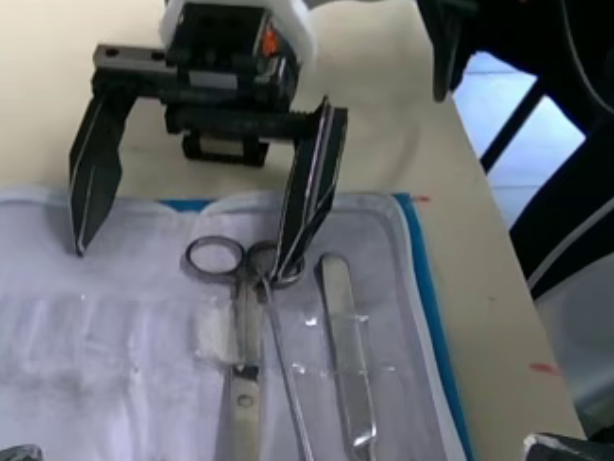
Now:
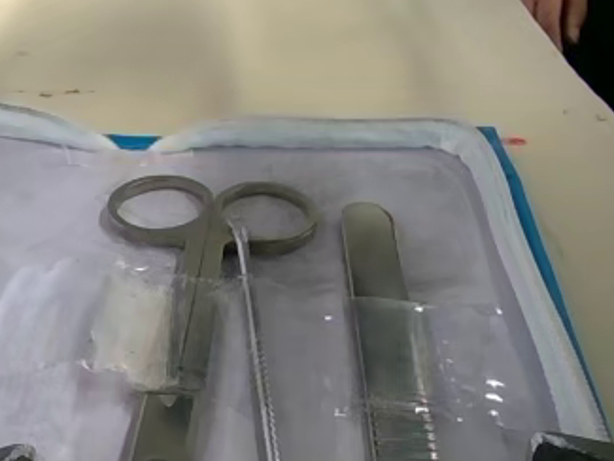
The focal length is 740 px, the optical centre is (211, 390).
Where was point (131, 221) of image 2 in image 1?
[200, 267]
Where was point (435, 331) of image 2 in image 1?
[370, 331]
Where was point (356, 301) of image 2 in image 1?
[329, 316]
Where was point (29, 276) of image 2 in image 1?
[154, 305]
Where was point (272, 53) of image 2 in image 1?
hidden
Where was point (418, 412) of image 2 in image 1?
[361, 374]
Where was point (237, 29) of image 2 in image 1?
hidden
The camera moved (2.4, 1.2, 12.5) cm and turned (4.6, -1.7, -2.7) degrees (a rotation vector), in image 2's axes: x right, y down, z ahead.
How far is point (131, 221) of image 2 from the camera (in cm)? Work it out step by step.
Match in image 1: (200, 267)
Lens distortion: small
Corrected for the turn = (200, 267) rotated by (-4.6, 1.7, 2.7) degrees = (226, 327)
Disparity in y = 327 - 221 = 106 px
Pixels from centre = 327 - 390 = -63 px
Depth = (focal length * move down - pixels from centre * move ahead) / disparity = (740 * 1.2 - (-63) * 12.5) / 106 = (888 - (-787.5)) / 106 = 1675.5 / 106 = 15.8 cm
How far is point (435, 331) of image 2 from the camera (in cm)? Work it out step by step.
Match in image 1: (370, 331)
Lens distortion: small
Corrected for the turn = (370, 331) rotated by (-4.6, 1.7, 2.7) degrees = (394, 398)
Disparity in y = 398 - 331 = 67 px
Pixels from centre = 398 - 390 = 8 px
Depth = (focal length * move down - pixels from centre * move ahead) / disparity = (740 * 1.2 - 8 * 12.5) / 67 = (888 - 100) / 67 = 788 / 67 = 11.8 cm
